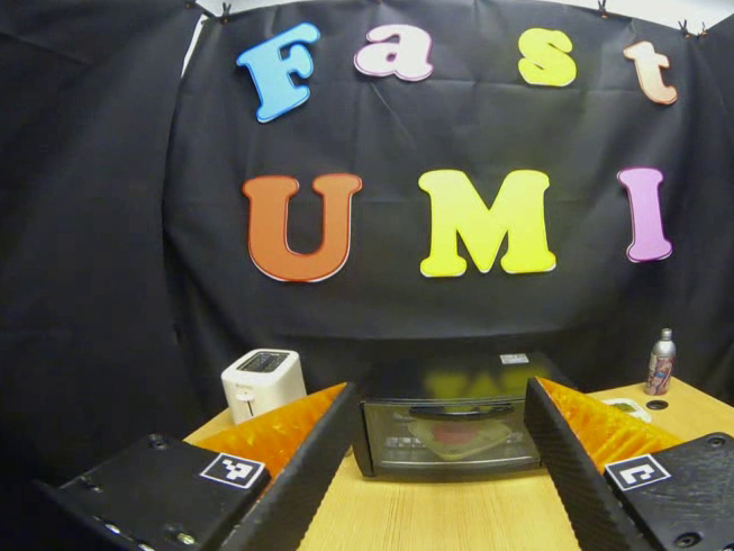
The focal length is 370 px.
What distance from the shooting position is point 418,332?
2.672 feet

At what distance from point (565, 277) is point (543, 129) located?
0.443 meters

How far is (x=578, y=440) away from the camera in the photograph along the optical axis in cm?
8.6

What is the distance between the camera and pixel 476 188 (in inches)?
32.03

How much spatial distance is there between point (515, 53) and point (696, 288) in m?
0.937

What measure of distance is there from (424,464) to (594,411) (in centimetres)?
46.2

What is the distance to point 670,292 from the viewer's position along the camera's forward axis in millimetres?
702

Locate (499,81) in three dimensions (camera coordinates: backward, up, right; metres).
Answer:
(-0.792, 0.597, 0.338)

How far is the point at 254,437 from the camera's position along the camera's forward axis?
107mm

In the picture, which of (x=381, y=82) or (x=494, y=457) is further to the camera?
(x=381, y=82)

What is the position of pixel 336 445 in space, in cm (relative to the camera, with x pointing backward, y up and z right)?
(-12.5, -7.4, -1.5)

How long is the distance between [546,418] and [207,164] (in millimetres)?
979

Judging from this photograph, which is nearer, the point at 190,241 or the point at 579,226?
the point at 579,226

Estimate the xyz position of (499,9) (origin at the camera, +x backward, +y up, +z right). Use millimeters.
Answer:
(-755, 921, 355)

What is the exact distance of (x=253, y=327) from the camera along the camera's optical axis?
0.886 m

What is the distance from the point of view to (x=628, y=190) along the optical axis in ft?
2.309

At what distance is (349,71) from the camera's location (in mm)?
840

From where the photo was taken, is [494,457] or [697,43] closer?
[494,457]

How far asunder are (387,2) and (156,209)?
3.090 feet

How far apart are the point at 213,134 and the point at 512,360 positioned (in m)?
0.949

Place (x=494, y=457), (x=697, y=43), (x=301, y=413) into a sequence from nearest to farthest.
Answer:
(x=301, y=413)
(x=494, y=457)
(x=697, y=43)

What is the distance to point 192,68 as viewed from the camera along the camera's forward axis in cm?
83.0

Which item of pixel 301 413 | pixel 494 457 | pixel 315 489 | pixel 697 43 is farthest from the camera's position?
pixel 697 43
